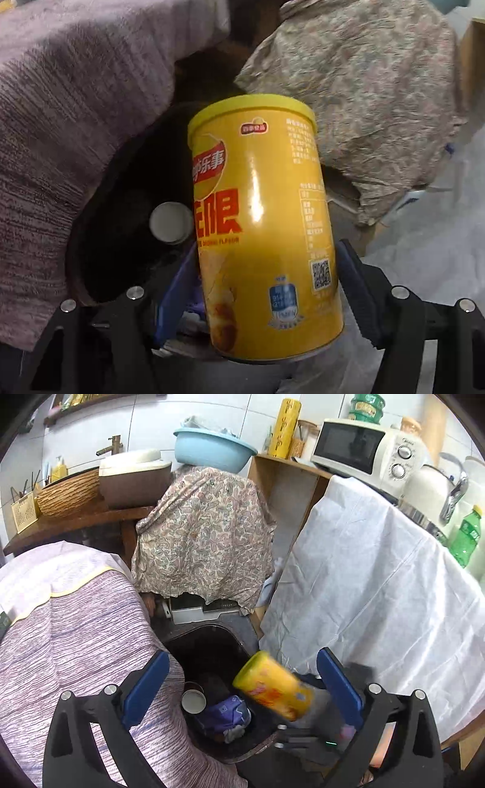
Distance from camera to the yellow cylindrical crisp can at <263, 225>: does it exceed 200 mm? no
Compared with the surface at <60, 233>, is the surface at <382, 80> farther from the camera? yes
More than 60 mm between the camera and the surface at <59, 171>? yes
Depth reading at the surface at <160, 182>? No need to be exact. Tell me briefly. Maybe 343 mm.
